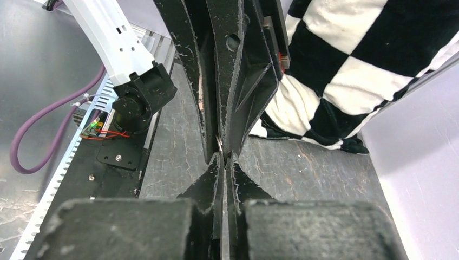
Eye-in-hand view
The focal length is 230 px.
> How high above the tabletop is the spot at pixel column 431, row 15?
About 38.4 cm
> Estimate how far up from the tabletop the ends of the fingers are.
About 30.3 cm
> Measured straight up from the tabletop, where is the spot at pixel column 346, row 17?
About 31.4 cm
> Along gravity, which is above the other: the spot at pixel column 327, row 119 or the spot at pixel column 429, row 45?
The spot at pixel column 429, row 45
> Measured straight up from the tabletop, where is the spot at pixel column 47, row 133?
About 0.0 cm
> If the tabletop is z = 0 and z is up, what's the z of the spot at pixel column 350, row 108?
About 17.0 cm
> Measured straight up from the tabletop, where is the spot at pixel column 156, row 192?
About 0.0 cm
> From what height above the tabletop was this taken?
About 42.3 cm
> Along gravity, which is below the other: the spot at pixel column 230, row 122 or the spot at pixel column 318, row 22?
The spot at pixel column 318, row 22
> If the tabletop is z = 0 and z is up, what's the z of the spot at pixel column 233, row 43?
About 36.1 cm
